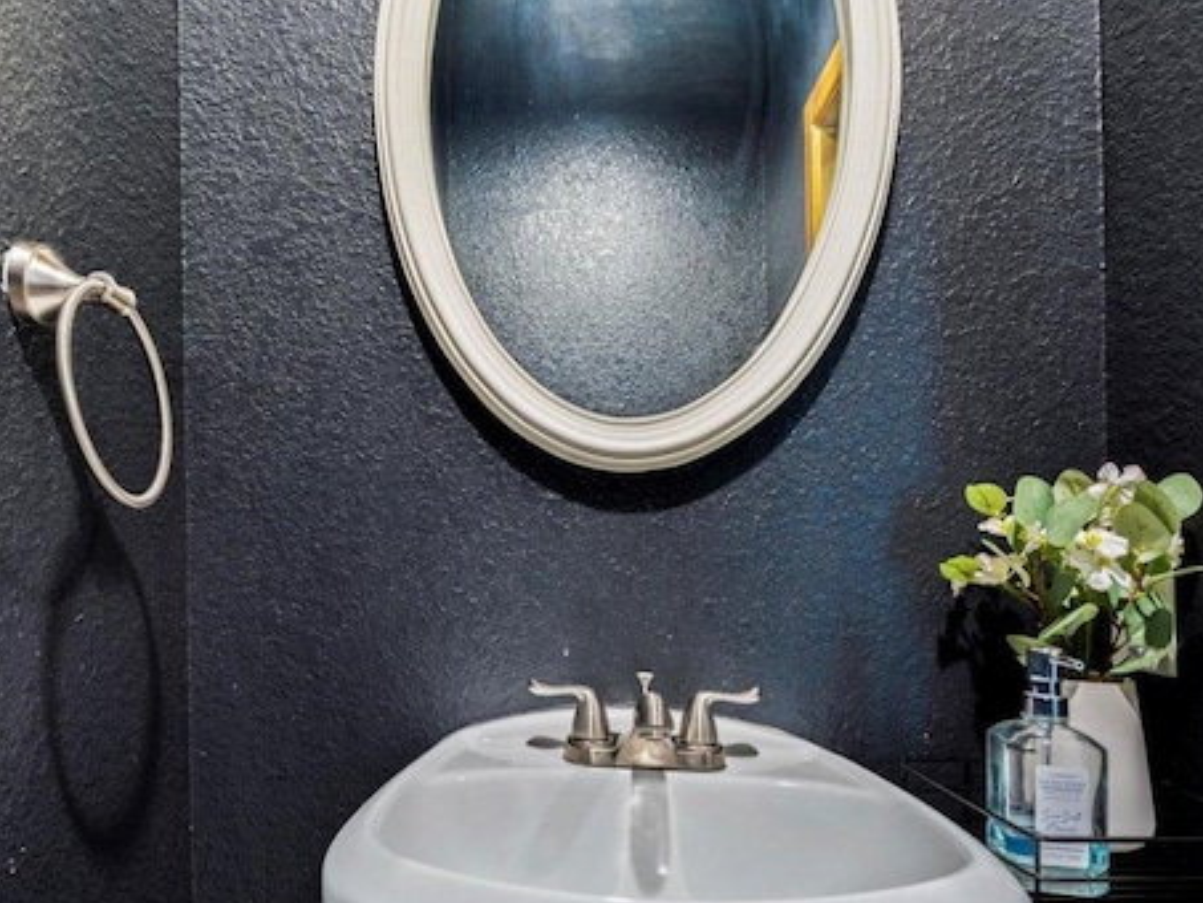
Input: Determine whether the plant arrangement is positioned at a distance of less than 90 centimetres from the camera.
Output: no
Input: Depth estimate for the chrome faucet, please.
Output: Somewhere near 118.3 centimetres.
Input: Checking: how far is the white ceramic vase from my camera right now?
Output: Somewhere near 112.4 centimetres.
